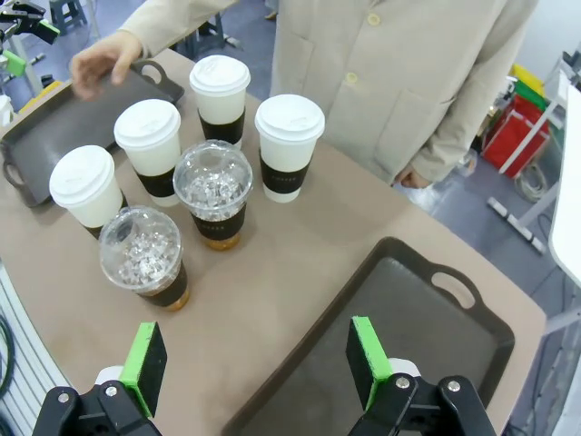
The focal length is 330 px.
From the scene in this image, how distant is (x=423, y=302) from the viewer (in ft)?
1.54

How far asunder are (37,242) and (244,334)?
394 millimetres

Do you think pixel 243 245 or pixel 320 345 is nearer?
pixel 320 345

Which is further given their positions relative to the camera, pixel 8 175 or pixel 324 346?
pixel 8 175

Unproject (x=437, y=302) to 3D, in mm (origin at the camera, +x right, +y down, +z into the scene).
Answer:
(228, 121, 471)

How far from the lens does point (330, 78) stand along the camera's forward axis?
0.56 m

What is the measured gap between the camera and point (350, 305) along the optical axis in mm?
457

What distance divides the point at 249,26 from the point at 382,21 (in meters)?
2.54

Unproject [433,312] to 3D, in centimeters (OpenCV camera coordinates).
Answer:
(21.9, 13.4, 46.2)

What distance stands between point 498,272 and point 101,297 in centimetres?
66.4

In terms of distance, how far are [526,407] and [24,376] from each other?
214.9 cm

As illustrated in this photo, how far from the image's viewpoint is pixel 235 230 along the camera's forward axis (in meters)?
0.44

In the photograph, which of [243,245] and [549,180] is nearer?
[243,245]

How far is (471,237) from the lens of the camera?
5.654 ft

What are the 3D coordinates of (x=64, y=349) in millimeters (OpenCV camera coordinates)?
(-332, 181, 376)

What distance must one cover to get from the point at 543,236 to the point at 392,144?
2.00m

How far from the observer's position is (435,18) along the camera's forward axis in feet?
1.23

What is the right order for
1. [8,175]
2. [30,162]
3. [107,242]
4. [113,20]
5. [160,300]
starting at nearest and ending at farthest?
1. [107,242]
2. [160,300]
3. [8,175]
4. [30,162]
5. [113,20]

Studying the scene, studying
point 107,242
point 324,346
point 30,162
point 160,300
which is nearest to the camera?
point 107,242

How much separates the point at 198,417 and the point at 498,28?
68.8 cm

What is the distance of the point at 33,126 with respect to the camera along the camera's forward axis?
0.56 metres

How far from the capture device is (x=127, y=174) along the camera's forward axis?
531mm

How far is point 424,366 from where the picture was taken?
16.57 inches
